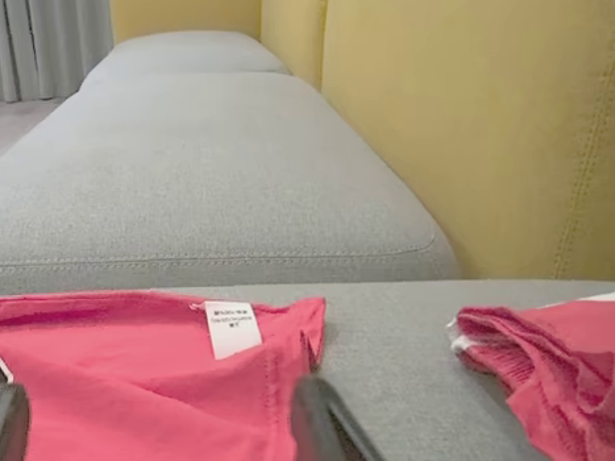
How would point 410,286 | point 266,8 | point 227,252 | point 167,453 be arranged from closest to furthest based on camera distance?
1. point 167,453
2. point 410,286
3. point 227,252
4. point 266,8

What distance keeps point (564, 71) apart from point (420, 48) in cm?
34.7

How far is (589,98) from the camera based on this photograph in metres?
0.58

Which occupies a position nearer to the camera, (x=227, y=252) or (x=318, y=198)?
(x=227, y=252)

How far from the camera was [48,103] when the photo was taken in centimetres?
335.3

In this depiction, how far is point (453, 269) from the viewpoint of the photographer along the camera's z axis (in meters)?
0.64

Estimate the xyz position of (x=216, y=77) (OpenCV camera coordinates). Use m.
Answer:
(-0.193, -0.317, 1.420)

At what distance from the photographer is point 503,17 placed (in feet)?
2.31

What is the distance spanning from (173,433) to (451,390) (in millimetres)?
137

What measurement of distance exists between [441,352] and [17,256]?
39.5 cm

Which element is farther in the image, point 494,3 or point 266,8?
point 266,8

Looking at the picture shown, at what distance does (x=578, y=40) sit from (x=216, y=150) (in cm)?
38.1

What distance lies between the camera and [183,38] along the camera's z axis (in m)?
2.38

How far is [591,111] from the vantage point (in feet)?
1.91

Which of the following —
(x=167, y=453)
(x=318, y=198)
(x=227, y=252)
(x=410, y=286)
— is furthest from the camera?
(x=318, y=198)

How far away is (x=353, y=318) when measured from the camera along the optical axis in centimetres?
38.7

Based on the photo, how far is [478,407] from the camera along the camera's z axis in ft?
0.99

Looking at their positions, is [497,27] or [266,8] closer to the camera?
[497,27]

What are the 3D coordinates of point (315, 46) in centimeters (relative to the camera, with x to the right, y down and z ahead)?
(0.7, -42.5, 167.0)

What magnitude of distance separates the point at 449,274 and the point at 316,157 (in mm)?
250

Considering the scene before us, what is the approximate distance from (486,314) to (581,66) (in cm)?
34.3

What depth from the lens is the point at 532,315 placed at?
0.32 meters

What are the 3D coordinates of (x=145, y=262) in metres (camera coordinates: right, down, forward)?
(-0.143, 0.026, 0.573)
